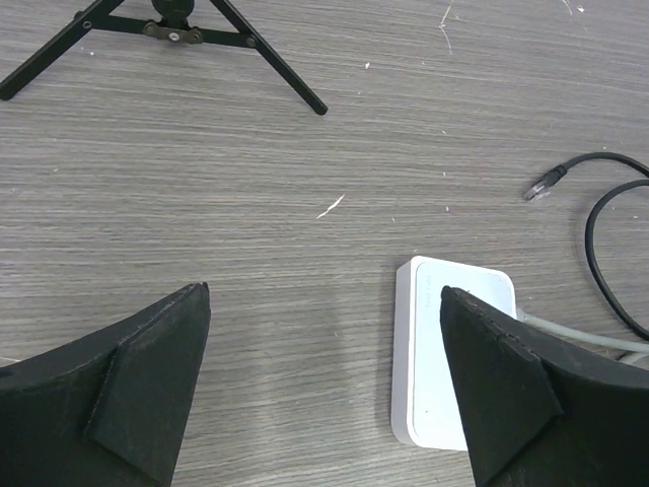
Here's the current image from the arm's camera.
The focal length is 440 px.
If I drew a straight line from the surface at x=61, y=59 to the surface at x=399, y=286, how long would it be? 24.5 centimetres
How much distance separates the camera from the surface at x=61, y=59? 26.5 centimetres
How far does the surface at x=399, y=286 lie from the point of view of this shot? 26.2 centimetres
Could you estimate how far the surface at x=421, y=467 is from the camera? 23.6 centimetres
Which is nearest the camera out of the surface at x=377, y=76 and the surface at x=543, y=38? the surface at x=377, y=76
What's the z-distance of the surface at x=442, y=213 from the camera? 29.8 centimetres
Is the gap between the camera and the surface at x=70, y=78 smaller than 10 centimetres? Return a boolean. false
